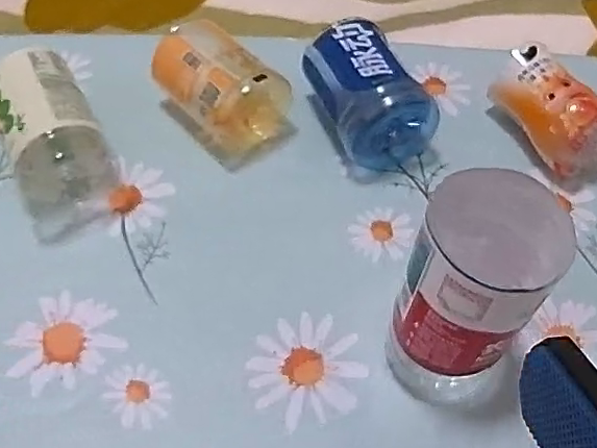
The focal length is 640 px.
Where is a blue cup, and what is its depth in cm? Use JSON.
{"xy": [370, 96], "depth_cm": 38.4}
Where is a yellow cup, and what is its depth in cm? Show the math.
Position in the image: (224, 91)
Edges: (166, 34), (274, 142)
Size in pixels = √((274 − 166)² + (142 − 34)²) = 153 px
Real size ≈ 10.2 cm
Distance = focal length × real size ÷ size in pixels = 640 × 10.2 ÷ 153 = 42.7 cm
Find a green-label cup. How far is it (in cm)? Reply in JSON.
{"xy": [52, 143], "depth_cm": 35.9}
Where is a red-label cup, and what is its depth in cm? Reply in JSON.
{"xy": [479, 299], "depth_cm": 23.4}
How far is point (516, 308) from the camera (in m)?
0.23
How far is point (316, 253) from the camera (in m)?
0.38
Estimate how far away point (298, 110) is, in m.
0.45
